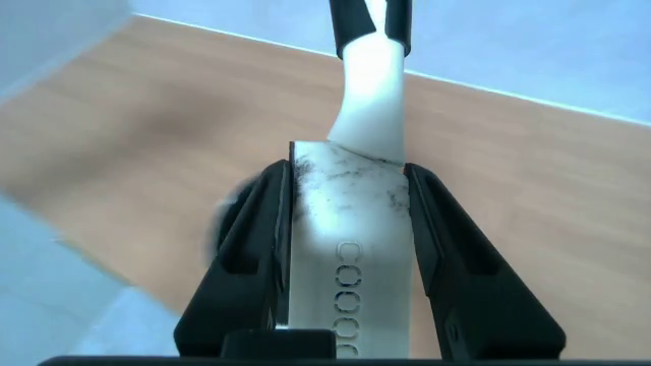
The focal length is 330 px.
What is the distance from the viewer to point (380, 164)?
123 millimetres

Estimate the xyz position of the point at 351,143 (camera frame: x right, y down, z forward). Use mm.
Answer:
(10, -15, 124)

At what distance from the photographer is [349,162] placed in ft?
0.400

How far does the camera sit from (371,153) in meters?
0.122

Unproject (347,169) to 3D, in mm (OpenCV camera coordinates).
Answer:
(8, -5, 121)

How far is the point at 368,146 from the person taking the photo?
12.2 centimetres

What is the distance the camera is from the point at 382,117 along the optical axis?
0.404ft

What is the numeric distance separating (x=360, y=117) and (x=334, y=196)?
0.031 meters

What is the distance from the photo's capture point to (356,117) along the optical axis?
4.89 inches

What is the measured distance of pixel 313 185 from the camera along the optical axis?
0.121 meters

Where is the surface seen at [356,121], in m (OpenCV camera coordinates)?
(0.012, -0.023, 0.124)

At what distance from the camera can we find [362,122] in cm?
12.3

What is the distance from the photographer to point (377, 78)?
0.124 m
